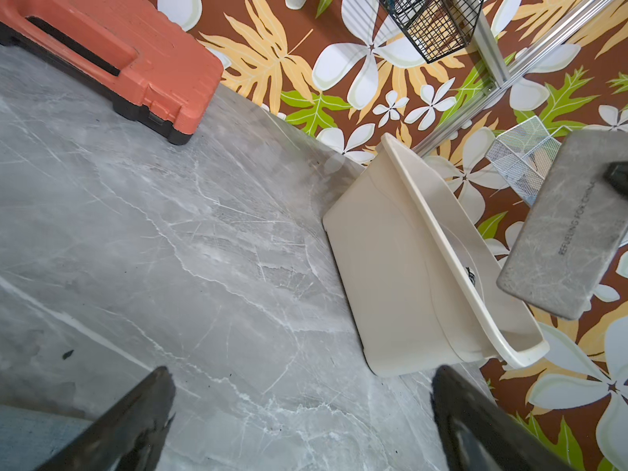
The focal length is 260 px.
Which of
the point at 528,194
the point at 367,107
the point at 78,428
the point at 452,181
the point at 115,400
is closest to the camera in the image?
the point at 78,428

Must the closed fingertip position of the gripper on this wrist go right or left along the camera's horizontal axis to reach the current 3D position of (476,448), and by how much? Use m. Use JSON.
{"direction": "right", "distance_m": 0.052}

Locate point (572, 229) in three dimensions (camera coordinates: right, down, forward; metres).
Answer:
(0.221, -0.005, 0.237)

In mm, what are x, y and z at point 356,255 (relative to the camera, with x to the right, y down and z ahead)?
(64, 29, 407)

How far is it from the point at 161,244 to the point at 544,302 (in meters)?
0.360

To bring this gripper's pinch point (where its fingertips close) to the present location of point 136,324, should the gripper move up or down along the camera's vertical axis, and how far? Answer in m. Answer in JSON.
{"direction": "down", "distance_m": 0.020}

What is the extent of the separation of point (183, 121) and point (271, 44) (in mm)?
312

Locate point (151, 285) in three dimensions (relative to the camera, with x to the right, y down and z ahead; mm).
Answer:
(-151, 43, 238)

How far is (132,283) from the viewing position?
0.228m

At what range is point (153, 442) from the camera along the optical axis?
8.2 centimetres

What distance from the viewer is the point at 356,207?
42.0 centimetres

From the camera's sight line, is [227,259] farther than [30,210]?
Yes

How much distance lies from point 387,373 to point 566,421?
478 millimetres

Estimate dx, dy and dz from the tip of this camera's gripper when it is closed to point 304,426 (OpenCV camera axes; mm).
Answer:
(-5, 132, 175)

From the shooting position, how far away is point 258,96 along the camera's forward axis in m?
0.592

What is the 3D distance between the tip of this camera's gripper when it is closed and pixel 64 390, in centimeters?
18.4

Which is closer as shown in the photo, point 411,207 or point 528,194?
point 411,207

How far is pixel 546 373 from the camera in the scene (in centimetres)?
58.7

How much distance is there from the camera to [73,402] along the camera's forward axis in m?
0.169

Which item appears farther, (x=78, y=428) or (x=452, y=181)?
(x=452, y=181)

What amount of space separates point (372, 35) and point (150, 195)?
0.541 meters

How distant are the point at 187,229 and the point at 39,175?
5.08 inches

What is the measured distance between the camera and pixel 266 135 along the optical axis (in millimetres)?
526

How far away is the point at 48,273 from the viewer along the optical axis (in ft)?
0.630

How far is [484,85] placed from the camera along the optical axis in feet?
2.451

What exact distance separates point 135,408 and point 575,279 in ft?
1.002

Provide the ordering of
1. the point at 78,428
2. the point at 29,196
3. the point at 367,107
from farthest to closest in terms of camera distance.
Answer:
the point at 367,107
the point at 29,196
the point at 78,428
